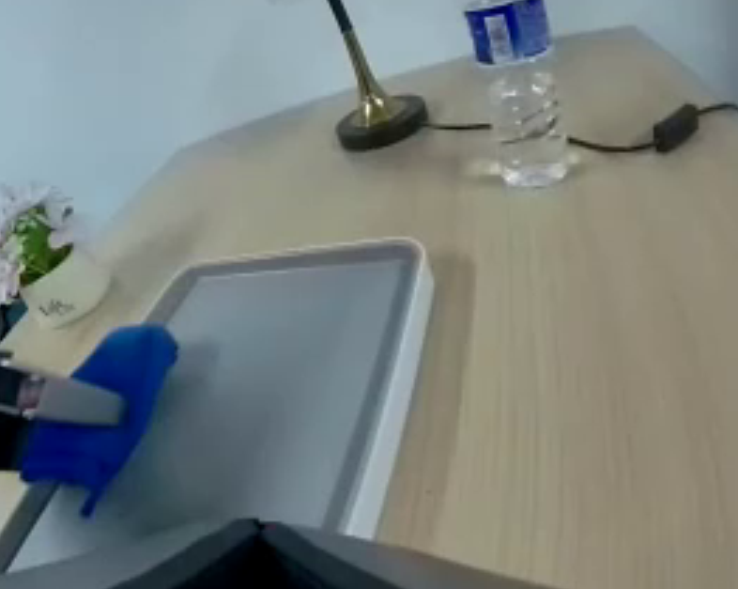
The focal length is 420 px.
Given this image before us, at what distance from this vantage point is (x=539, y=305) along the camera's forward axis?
29.0 cm

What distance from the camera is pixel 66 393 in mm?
230

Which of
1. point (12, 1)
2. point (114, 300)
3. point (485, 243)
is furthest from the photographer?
point (12, 1)

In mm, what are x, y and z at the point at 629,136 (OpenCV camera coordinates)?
(268, -158, 408)

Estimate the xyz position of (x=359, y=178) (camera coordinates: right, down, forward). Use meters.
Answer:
(-0.010, -0.141, 0.515)

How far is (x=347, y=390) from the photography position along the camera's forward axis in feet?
0.87

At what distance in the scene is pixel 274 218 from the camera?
0.51 meters

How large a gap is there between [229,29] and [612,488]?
3.120 feet

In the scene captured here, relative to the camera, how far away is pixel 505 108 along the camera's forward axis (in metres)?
0.36

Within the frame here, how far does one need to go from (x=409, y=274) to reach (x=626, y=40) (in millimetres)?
619

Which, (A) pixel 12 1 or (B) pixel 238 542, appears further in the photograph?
(A) pixel 12 1

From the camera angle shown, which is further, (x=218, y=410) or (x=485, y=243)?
(x=485, y=243)

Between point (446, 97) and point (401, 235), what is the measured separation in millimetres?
344

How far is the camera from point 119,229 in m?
0.70

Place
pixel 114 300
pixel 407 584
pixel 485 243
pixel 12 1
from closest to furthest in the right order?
1. pixel 407 584
2. pixel 485 243
3. pixel 114 300
4. pixel 12 1

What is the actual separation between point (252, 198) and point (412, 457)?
1.490 feet

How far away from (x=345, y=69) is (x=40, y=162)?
1.01m

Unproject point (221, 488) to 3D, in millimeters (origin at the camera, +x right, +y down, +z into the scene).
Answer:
(-87, 120, 233)

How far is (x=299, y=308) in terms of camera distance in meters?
0.34

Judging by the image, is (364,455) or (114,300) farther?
(114,300)

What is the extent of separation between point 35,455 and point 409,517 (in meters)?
0.26

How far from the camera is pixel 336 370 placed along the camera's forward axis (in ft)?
0.92

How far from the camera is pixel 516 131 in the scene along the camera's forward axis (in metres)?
0.37
